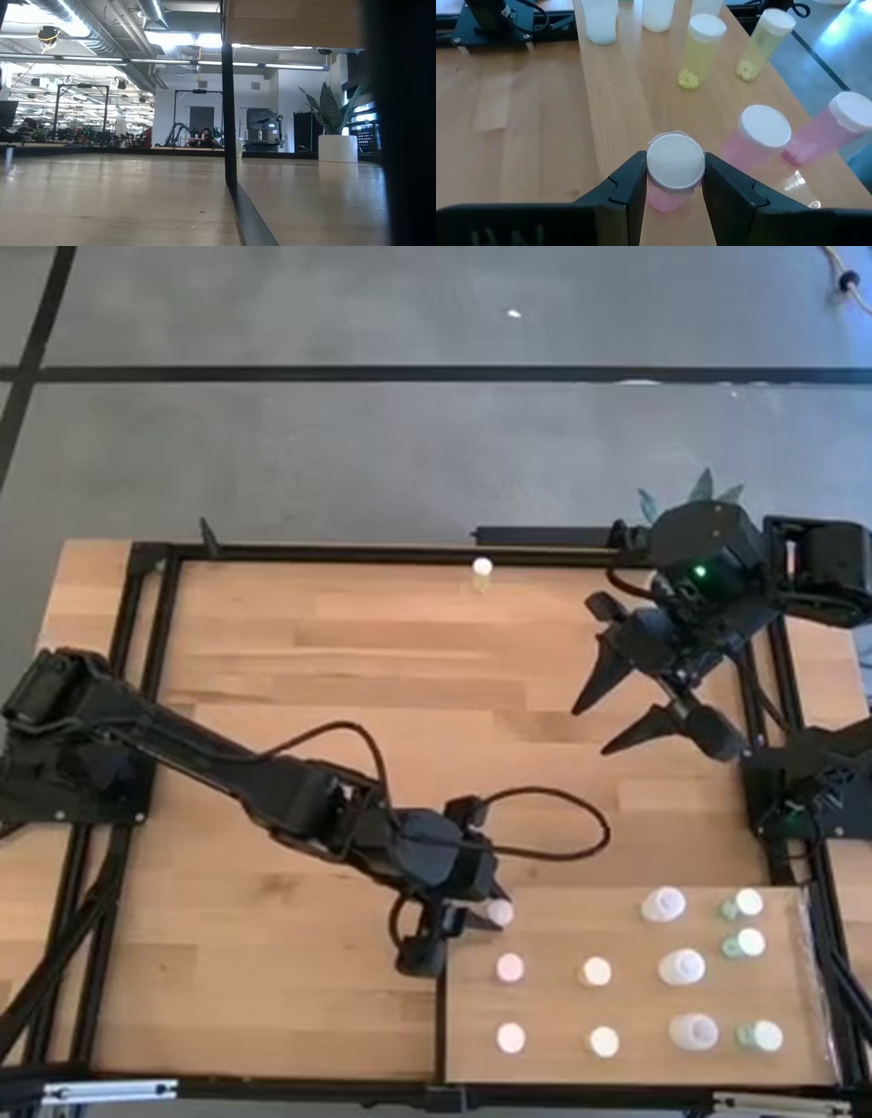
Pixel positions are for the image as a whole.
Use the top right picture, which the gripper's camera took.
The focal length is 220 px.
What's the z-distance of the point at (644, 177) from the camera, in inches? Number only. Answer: 3.4
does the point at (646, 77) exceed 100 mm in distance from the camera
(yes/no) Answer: yes
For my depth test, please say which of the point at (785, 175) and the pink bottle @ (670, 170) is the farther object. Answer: point at (785, 175)
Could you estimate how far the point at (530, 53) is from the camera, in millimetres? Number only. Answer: 412
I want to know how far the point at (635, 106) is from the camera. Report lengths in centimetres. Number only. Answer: 18.8
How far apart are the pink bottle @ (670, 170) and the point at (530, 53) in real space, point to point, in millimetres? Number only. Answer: 428
